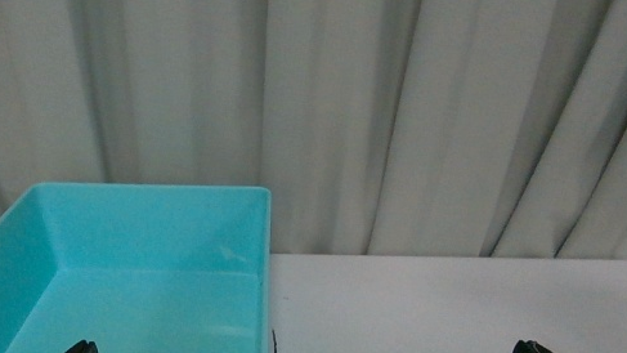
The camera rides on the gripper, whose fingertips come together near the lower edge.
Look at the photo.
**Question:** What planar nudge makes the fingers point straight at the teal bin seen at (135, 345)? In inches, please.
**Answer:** left by 4.4; down by 9.7

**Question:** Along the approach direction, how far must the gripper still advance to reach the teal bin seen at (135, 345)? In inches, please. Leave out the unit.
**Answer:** 10.8

